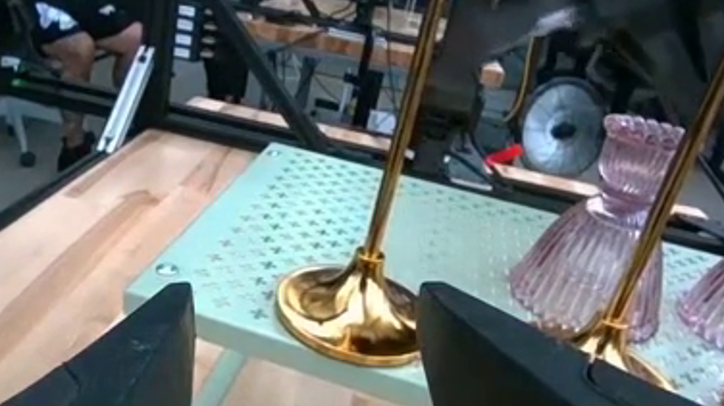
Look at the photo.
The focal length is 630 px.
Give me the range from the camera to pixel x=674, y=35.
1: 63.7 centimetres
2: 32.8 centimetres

2

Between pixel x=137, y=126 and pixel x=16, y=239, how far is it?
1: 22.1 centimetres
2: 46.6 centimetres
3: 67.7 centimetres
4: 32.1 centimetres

4

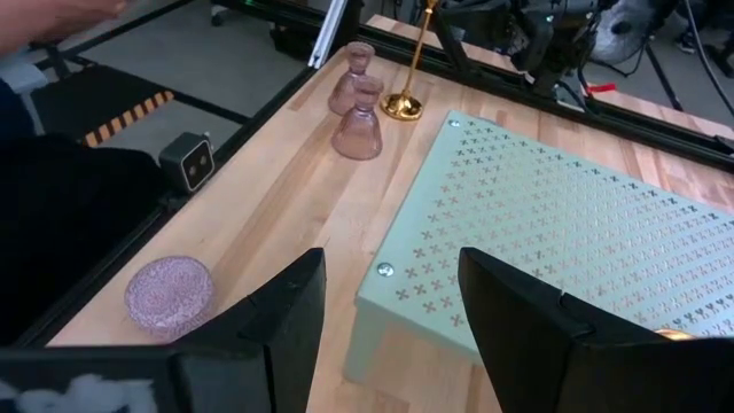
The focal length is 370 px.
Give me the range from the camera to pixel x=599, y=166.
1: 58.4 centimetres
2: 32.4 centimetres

2

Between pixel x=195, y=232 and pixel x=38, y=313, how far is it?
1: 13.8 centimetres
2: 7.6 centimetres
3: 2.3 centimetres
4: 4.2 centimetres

1

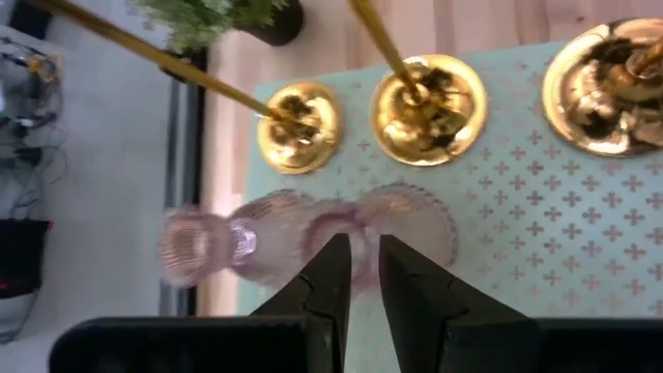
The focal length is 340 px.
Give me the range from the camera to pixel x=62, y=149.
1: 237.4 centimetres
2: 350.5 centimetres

1

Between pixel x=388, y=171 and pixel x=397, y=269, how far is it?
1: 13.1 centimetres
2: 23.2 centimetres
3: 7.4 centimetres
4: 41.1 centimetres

1

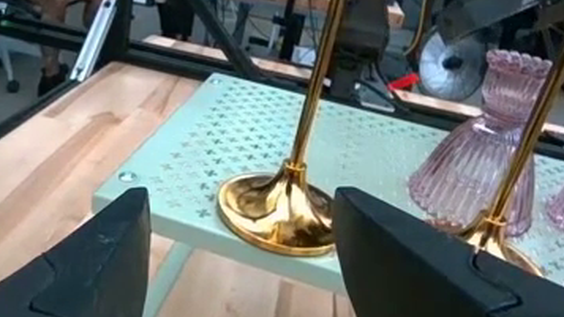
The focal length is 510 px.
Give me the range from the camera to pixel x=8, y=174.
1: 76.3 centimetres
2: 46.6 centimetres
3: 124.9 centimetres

2

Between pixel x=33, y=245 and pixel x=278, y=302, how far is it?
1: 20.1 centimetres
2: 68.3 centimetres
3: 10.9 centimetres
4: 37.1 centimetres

1

